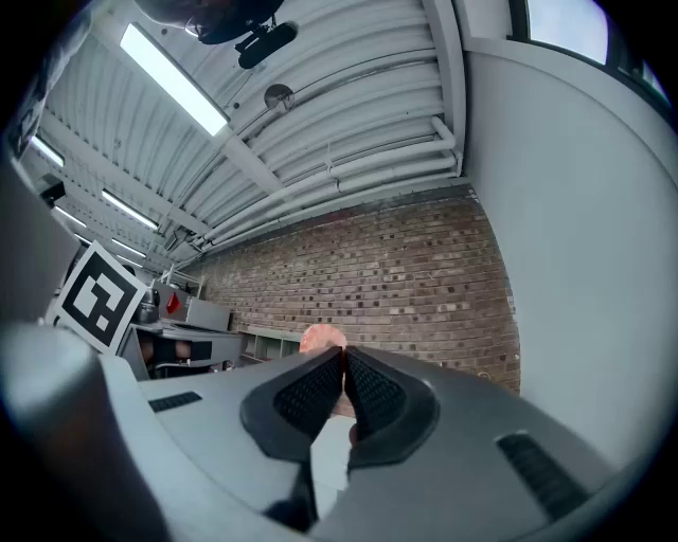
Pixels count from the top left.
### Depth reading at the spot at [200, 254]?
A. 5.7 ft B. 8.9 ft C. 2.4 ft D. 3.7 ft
B

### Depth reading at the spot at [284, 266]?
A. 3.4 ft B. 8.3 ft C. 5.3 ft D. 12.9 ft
C

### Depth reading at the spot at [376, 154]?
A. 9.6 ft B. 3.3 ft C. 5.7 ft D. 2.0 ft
B

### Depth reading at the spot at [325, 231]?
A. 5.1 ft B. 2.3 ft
A

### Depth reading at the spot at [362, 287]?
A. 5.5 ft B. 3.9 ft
B

